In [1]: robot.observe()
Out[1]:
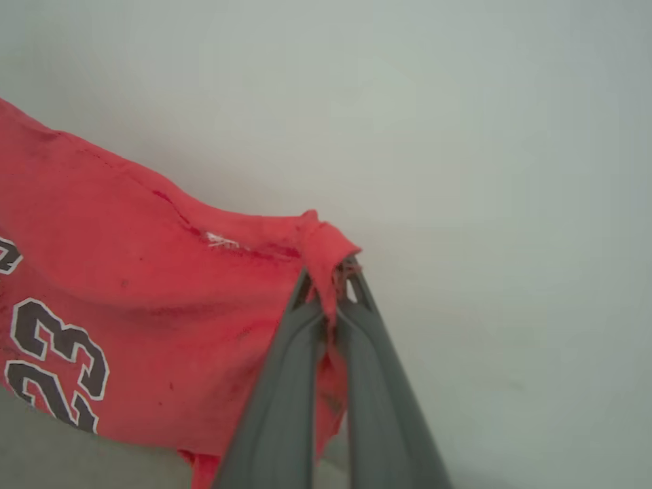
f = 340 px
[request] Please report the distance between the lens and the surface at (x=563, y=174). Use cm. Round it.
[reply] 22 cm.
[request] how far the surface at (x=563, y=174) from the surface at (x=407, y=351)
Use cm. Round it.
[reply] 20 cm.
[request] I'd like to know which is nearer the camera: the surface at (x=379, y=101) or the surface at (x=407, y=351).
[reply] The surface at (x=379, y=101).
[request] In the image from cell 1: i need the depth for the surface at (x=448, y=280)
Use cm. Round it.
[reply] 28 cm.
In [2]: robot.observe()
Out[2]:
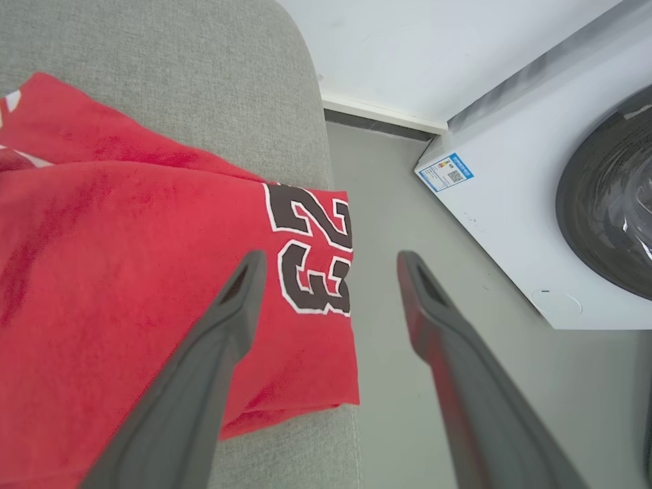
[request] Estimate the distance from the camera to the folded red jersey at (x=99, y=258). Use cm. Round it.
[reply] 15 cm.
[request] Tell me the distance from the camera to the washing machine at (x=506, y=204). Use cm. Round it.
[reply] 73 cm.
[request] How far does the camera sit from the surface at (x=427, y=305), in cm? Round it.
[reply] 8 cm.
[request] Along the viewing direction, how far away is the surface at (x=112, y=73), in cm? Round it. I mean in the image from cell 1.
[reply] 29 cm.
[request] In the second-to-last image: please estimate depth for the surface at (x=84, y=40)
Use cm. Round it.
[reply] 28 cm.
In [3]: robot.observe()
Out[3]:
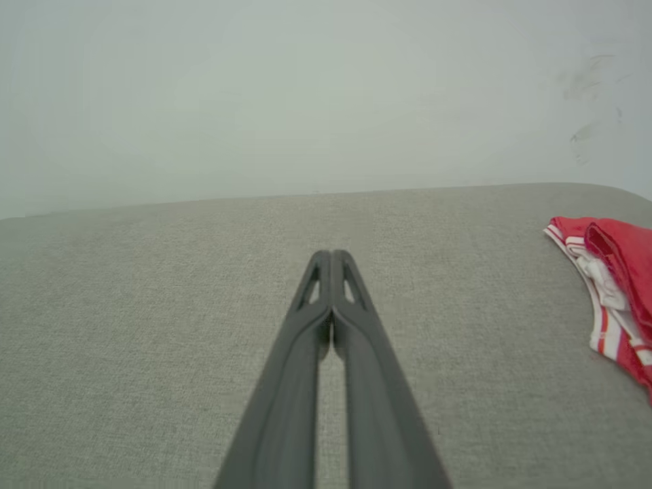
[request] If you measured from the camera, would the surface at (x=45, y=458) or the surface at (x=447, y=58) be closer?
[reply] The surface at (x=45, y=458).
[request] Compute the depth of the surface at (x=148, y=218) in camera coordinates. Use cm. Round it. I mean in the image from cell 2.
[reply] 17 cm.
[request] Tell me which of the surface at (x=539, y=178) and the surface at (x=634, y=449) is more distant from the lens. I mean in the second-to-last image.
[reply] The surface at (x=634, y=449).
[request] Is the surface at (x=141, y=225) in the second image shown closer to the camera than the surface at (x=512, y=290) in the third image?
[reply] Yes.
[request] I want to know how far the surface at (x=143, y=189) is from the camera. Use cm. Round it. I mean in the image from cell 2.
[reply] 16 cm.
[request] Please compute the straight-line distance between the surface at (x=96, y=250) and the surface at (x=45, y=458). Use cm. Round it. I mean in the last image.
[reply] 26 cm.
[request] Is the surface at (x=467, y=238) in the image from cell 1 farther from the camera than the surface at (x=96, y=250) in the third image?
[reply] No.
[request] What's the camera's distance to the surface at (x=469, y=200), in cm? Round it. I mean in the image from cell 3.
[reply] 41 cm.
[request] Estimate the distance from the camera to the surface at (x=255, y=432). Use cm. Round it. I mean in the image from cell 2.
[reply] 19 cm.
